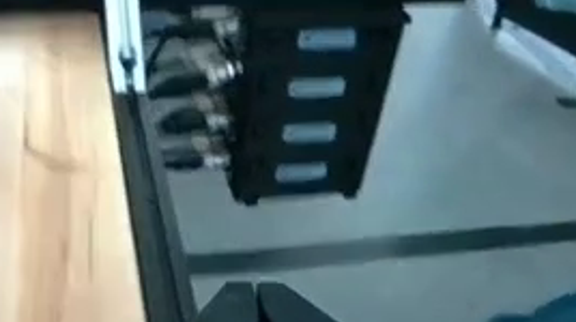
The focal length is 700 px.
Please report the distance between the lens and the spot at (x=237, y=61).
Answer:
56.0 cm
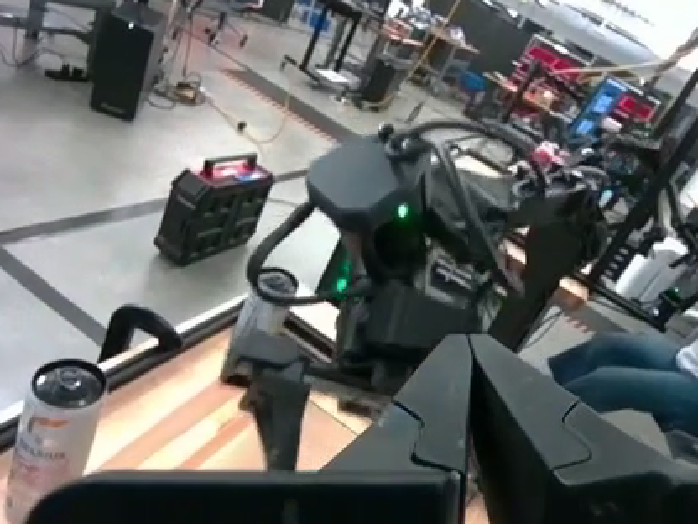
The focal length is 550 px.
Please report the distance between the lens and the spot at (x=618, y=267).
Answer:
190.2 cm
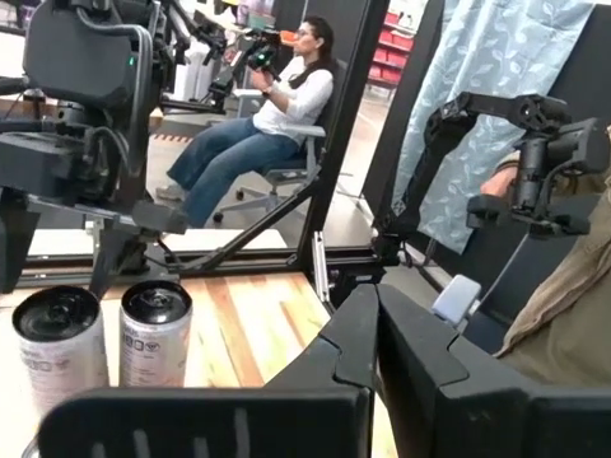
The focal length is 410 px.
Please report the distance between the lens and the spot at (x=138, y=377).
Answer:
35.5 cm
